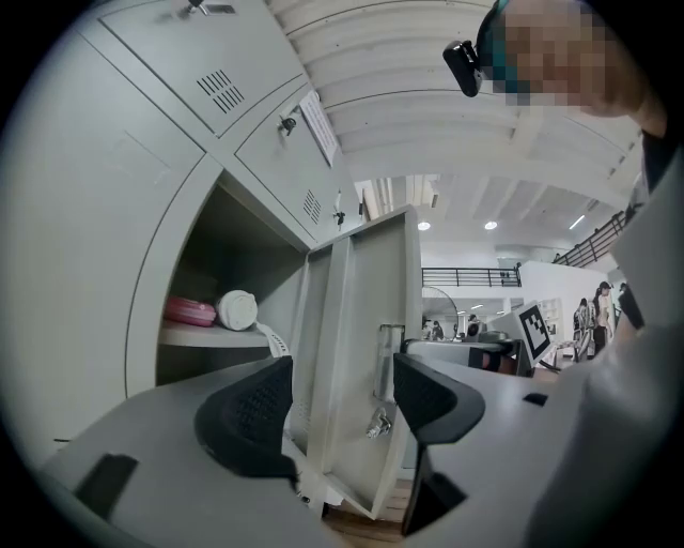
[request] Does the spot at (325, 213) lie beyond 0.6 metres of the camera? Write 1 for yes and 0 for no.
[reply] 0
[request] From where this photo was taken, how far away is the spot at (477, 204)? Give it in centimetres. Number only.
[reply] 369.6
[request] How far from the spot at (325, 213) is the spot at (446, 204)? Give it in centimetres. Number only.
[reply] 532.4
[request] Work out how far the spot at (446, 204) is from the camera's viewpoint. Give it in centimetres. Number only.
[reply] 418.2
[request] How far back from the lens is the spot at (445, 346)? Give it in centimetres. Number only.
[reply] 12.1
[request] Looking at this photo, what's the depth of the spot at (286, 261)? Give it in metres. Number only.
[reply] 0.408
